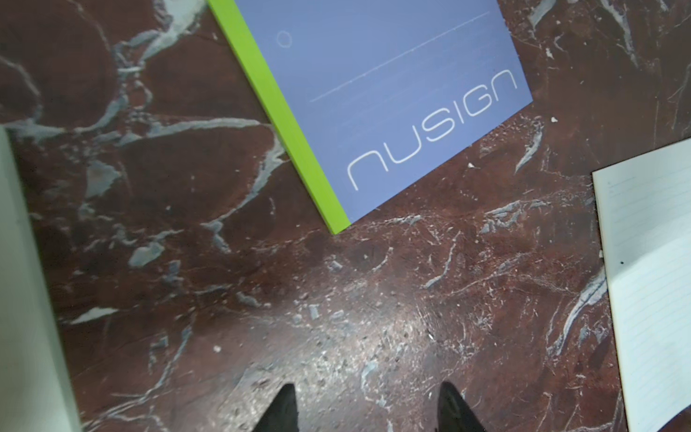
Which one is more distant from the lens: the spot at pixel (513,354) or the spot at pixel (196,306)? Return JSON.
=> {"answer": "spot at pixel (513,354)"}
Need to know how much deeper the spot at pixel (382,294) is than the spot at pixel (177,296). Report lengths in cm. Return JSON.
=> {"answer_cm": 2.9}
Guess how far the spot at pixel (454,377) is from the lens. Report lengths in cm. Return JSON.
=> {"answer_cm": 18.1}
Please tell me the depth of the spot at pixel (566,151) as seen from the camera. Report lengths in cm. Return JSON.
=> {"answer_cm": 20.6}
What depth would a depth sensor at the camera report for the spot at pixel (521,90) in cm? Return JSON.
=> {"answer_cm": 18.7}
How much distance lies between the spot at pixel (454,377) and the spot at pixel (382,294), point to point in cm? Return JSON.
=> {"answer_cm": 6.9}
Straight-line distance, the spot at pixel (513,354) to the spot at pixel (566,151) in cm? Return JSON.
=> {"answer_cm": 13.2}
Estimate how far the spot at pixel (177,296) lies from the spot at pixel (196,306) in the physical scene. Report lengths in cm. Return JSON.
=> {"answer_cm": 0.8}
